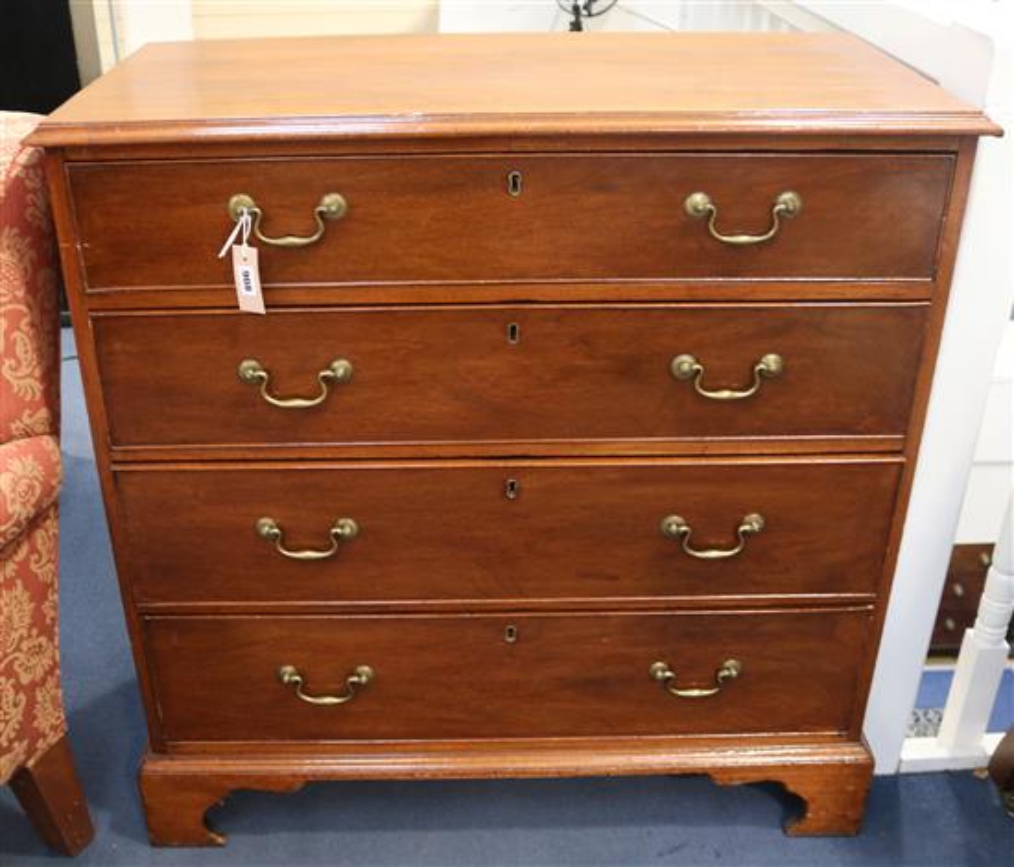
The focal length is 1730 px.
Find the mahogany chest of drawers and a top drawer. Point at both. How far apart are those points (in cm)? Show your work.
Mahogany chest of drawers: at (507, 397), depth ≈ 176.9 cm
Top drawer: at (511, 220), depth ≈ 168.2 cm
Offset across the image ≈ 17.0 cm
Depth offset = 176.9 − 168.2 = 8.7 cm
Total distance = √(offset across the image² + depth offset²) = √(17.0² + 8.7²) = 19.1 cm
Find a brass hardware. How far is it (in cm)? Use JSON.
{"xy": [290, 240], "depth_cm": 167.4}
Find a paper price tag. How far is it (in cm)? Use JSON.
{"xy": [244, 266], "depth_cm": 168.7}
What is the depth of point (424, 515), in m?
1.84
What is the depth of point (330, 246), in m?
1.69
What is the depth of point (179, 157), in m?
1.65
